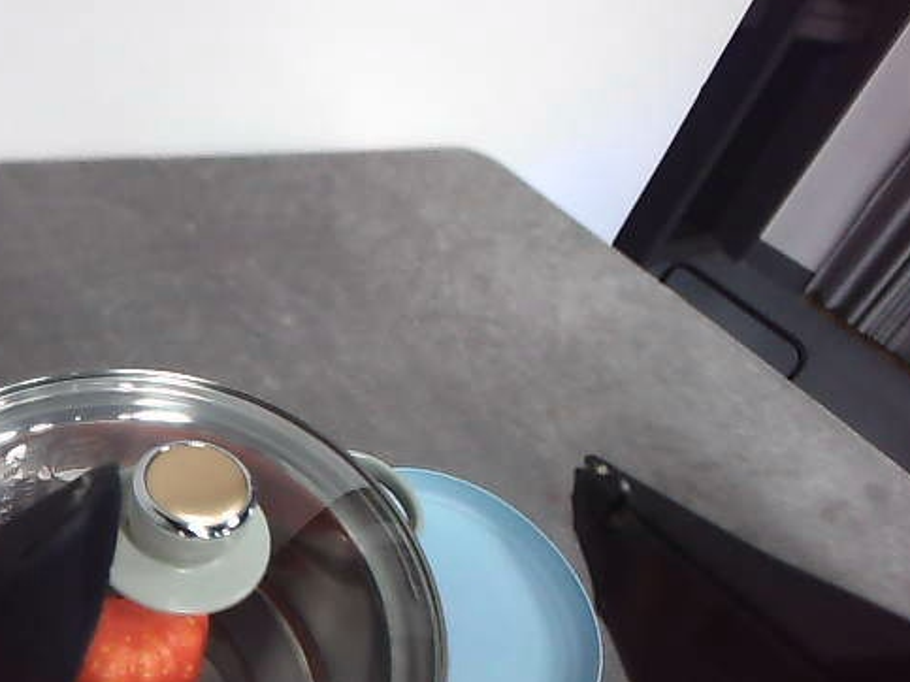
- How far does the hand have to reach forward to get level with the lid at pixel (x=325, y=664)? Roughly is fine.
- The remaining forward travel before the fingers are even with the lid at pixel (x=325, y=664) is 21 centimetres.
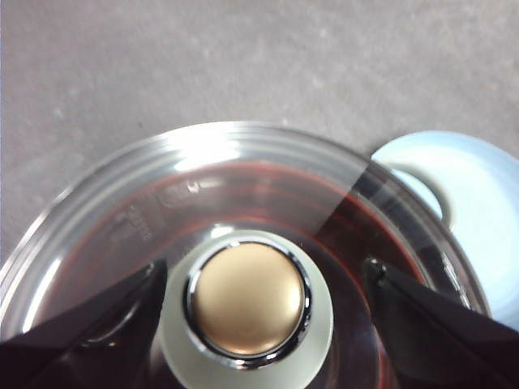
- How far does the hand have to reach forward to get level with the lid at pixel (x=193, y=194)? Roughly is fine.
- The remaining forward travel before the fingers are even with the lid at pixel (x=193, y=194) is 10 centimetres.
